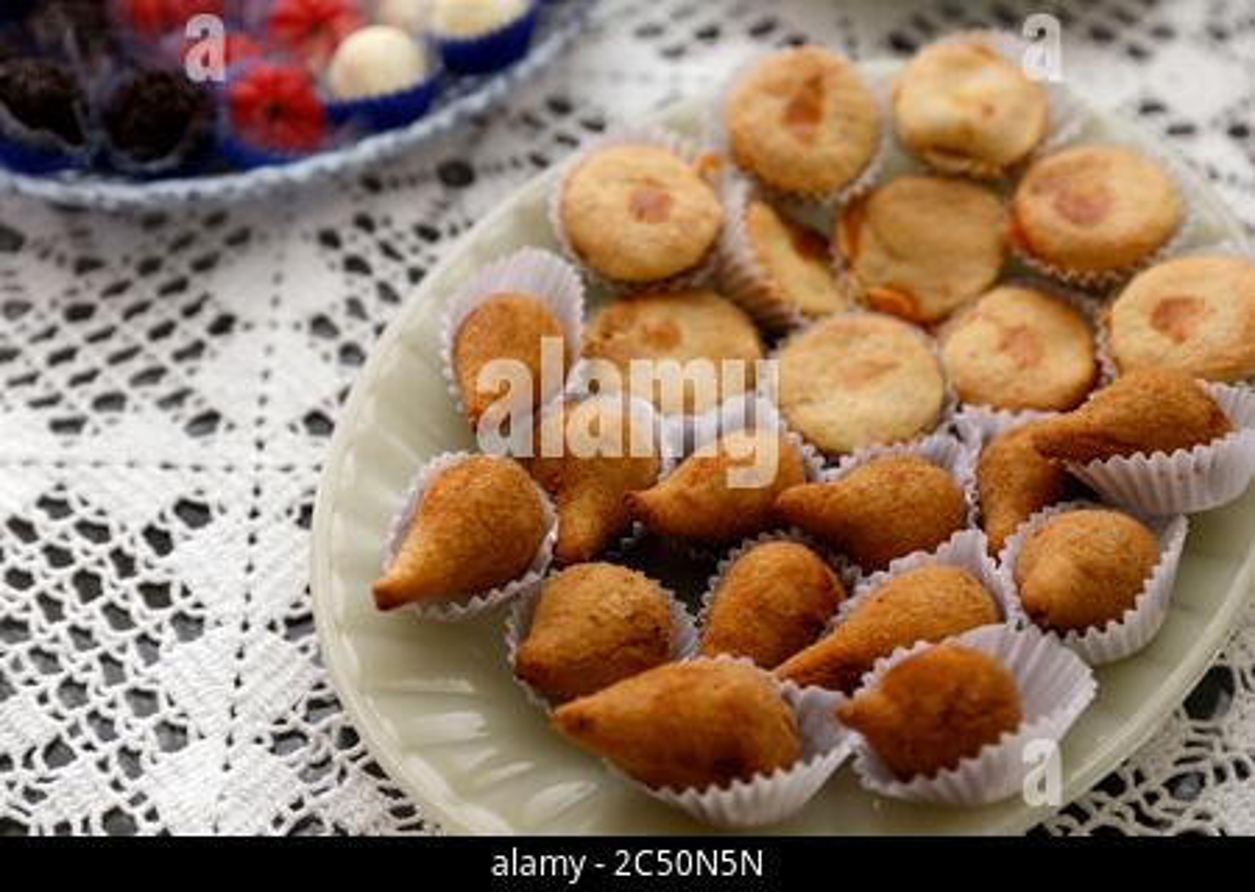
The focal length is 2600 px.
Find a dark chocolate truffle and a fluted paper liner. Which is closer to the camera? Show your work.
Dark chocolate truffle: at (157, 115), depth ≈ 66.0 cm
Fluted paper liner: at (1008, 756), depth ≈ 51.7 cm
Depths: 51.7 < 66.0
Closer: fluted paper liner
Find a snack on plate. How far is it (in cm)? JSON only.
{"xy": [687, 726], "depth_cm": 51.7}
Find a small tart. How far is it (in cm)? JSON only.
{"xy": [679, 344], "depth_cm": 59.8}
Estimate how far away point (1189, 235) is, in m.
0.61
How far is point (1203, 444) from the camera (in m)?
0.55
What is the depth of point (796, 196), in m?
0.63
